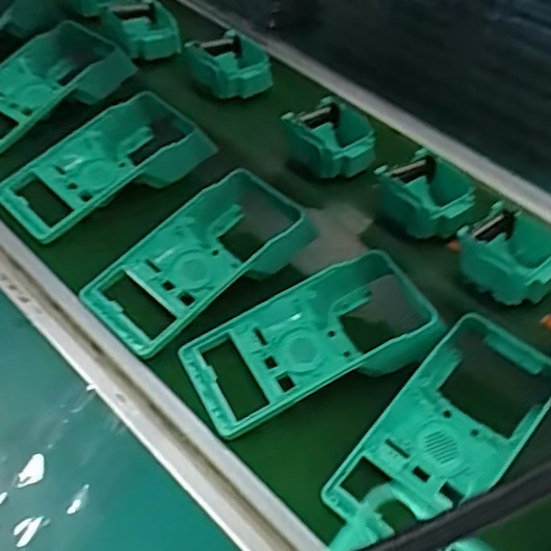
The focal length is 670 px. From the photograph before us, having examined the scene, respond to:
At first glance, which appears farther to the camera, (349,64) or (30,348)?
(349,64)

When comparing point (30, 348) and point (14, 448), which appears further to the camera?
point (30, 348)

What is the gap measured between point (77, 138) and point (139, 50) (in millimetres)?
220

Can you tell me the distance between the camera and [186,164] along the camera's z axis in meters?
0.621

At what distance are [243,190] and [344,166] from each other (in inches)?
4.77

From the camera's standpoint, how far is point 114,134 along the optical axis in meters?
0.632

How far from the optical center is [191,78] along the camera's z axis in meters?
0.739

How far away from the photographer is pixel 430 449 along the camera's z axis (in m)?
0.433

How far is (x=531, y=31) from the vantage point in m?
0.673

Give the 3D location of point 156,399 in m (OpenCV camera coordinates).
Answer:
(-0.082, 0.086, 0.461)

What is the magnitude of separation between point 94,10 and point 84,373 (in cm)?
55.5

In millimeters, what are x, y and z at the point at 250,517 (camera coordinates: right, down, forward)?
(-16, 148, 407)

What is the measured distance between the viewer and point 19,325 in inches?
19.43

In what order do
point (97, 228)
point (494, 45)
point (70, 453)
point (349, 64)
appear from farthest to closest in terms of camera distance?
point (349, 64) → point (494, 45) → point (97, 228) → point (70, 453)

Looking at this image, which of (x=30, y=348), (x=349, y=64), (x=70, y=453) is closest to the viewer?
(x=70, y=453)

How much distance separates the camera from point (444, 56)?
758 millimetres

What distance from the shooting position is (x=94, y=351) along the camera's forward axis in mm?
482

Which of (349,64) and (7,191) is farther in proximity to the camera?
(349,64)

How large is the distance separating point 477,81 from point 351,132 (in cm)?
18.3

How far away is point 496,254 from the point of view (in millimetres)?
570

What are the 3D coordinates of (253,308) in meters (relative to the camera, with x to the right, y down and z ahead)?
(-0.016, 0.024, 0.491)

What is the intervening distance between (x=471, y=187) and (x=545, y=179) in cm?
19.3

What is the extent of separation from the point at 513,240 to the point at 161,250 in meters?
0.305
